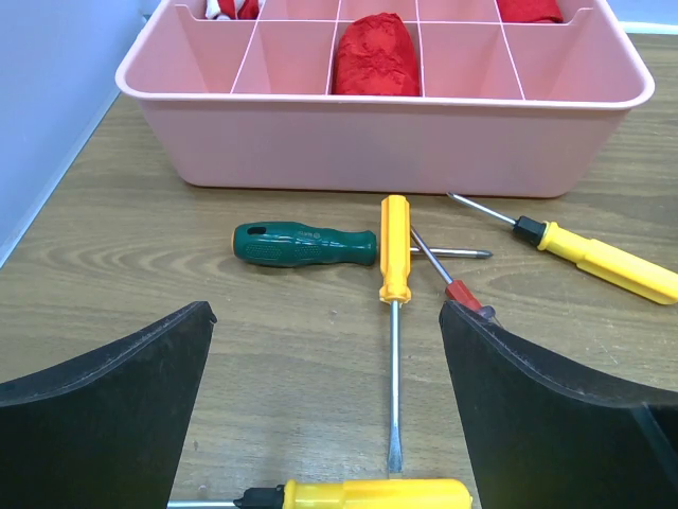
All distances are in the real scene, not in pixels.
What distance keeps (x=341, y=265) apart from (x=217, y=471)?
5.19 inches

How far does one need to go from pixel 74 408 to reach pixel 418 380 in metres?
0.175

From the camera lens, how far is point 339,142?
0.820 ft

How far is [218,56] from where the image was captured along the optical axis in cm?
32.8

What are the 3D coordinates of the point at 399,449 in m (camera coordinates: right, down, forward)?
(0.028, 0.091, 0.199)

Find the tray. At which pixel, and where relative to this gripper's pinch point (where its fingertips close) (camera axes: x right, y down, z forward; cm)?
(381, 138), offset (3.0, -9.0, 9.5)

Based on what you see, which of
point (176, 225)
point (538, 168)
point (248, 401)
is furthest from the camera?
point (176, 225)

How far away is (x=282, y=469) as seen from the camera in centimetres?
19.8

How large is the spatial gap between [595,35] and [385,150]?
0.167 metres

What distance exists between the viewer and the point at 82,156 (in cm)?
32.9

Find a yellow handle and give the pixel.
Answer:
[366,494]

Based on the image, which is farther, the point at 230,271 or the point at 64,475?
the point at 230,271

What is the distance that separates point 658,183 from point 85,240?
40.5 centimetres

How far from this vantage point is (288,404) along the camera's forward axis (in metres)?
0.215

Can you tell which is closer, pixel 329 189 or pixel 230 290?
pixel 230 290

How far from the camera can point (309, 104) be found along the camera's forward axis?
22.6cm

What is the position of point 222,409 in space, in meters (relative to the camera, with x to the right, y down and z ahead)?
(-0.062, 0.078, 0.214)

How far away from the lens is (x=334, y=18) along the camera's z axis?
1.266 feet

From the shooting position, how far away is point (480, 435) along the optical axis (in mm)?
110
